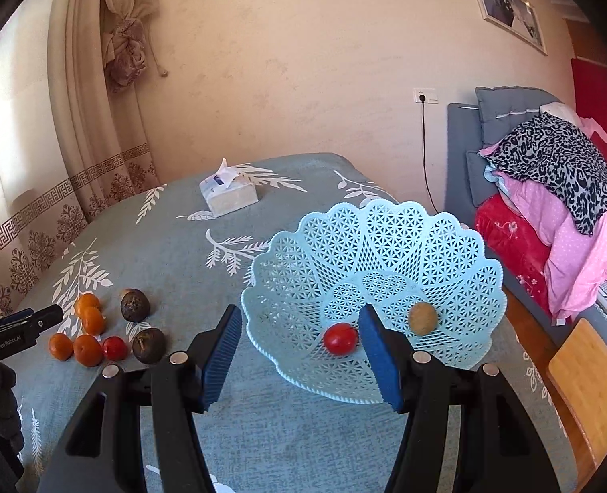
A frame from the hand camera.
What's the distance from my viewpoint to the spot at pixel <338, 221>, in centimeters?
That's 27.3 cm.
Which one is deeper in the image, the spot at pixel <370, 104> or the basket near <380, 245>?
The spot at pixel <370, 104> is more distant.
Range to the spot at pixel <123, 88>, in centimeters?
It's 71.7 cm away.
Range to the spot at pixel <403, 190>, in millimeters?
Roughly 1396 mm.
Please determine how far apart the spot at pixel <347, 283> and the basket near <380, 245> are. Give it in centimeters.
Roughly 5.7 cm in a straight line.
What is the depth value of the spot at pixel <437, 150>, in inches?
I'd say 50.5 in.
